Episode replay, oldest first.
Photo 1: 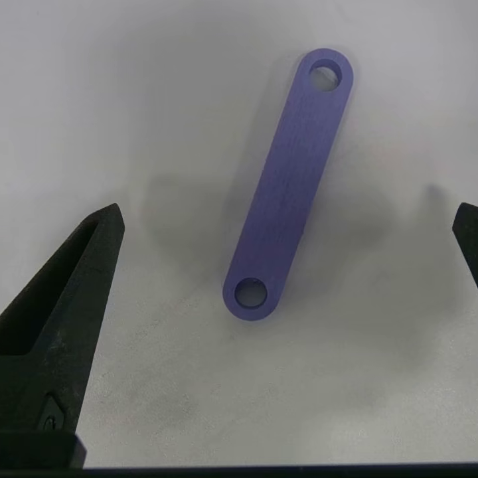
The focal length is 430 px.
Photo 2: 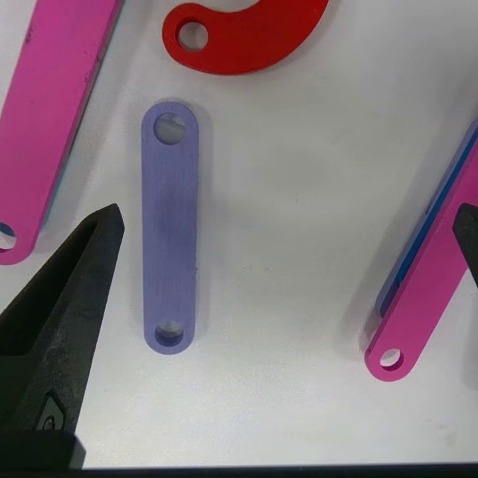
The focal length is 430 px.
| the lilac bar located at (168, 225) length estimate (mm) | 87 |
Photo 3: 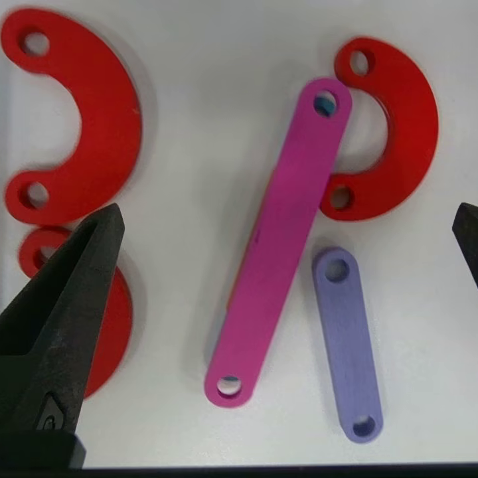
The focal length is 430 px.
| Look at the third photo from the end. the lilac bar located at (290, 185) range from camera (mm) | 136 |
